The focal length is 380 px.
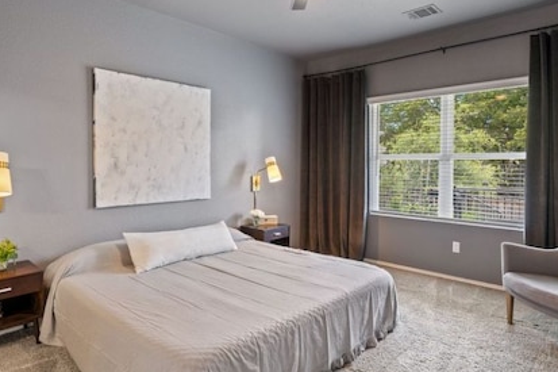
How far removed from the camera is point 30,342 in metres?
2.75

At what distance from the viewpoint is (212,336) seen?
183 cm

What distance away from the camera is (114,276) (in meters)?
2.74

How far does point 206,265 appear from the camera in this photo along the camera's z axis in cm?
304

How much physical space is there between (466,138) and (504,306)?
1716 millimetres

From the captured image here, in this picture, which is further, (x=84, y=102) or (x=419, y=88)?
(x=419, y=88)

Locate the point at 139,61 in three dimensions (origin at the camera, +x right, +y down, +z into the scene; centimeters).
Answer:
(-129, -116, 351)

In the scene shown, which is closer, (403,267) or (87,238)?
(87,238)

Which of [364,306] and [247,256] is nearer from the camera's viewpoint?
[364,306]

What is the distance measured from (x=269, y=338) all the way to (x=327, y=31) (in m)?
3.32

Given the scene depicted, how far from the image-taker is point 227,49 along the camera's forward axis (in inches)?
167

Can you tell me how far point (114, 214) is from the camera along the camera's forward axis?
3.42 m

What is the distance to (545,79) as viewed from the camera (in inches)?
130

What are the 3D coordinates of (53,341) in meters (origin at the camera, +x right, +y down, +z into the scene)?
(-1.57, 1.08, 2.71)

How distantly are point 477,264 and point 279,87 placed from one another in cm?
313

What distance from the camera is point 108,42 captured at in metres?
3.31

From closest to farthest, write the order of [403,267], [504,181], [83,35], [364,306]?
[364,306] < [83,35] < [504,181] < [403,267]

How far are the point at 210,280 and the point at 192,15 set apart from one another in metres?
2.55

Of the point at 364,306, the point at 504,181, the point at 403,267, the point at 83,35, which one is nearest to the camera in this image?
the point at 364,306

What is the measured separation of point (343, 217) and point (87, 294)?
10.3 ft

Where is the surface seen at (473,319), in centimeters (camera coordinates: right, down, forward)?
(160, 110, 309)

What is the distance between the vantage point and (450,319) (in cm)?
310

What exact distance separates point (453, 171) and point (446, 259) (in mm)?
977
